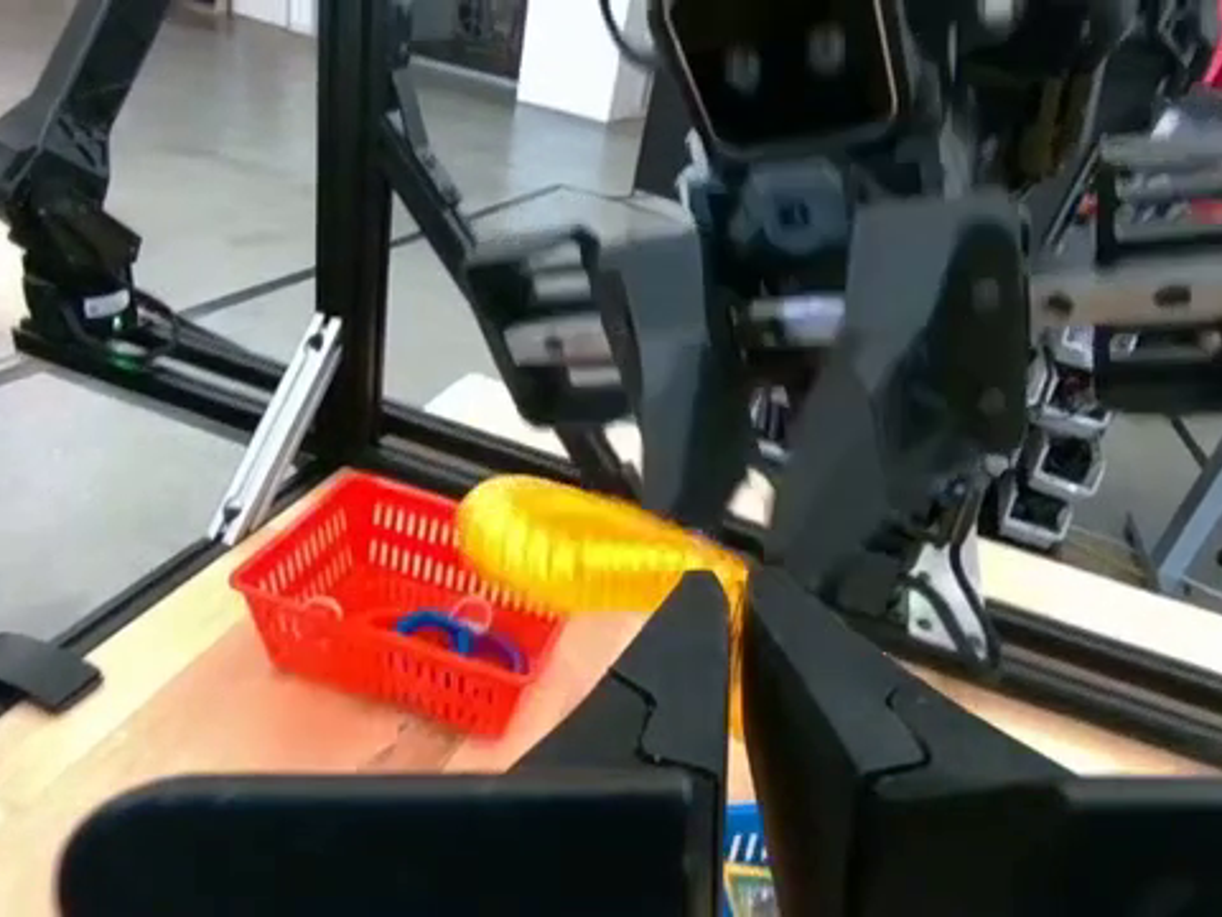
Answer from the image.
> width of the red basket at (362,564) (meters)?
I'd say 0.157 meters.
